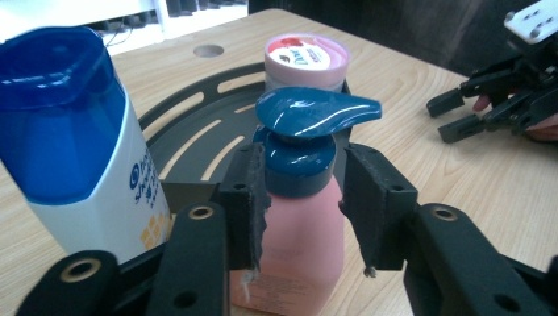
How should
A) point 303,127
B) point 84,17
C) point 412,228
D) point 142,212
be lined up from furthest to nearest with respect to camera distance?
point 84,17 > point 142,212 > point 303,127 > point 412,228

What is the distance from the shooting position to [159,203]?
0.144 metres

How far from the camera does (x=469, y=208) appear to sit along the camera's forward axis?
0.265m

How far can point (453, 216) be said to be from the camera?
0.069 m

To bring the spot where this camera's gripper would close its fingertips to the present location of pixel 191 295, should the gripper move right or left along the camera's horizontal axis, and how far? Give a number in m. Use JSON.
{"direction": "left", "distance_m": 0.025}

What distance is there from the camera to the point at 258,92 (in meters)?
0.382

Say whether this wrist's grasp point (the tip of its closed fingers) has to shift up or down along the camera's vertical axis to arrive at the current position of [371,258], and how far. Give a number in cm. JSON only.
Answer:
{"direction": "down", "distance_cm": 2.1}

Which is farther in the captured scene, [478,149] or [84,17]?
[84,17]

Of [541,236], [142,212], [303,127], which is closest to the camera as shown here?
[303,127]

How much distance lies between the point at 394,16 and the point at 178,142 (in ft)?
4.209

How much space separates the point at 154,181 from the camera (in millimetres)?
139

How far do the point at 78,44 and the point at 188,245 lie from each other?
0.263 feet

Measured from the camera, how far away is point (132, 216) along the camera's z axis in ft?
0.385

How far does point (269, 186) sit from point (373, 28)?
145.0 cm

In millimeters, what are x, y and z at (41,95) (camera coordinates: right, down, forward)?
(-66, -17, 79)

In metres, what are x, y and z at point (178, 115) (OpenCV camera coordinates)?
(-0.121, -0.052, 0.342)

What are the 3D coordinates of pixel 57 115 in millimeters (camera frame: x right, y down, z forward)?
(-64, -13, 82)

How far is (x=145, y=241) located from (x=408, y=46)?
55.22 inches

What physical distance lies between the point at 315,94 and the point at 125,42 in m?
2.114

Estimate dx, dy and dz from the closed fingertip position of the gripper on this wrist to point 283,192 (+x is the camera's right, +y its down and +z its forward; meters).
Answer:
(-0.008, 0.006, 0.002)

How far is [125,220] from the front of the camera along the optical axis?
0.372 ft

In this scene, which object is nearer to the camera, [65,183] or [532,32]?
[65,183]

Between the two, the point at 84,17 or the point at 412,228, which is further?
the point at 84,17

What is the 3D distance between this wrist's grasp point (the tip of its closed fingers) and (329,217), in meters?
0.032

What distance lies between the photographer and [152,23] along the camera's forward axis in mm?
2031

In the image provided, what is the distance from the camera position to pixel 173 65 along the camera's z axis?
42.9cm

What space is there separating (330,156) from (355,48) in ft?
1.513
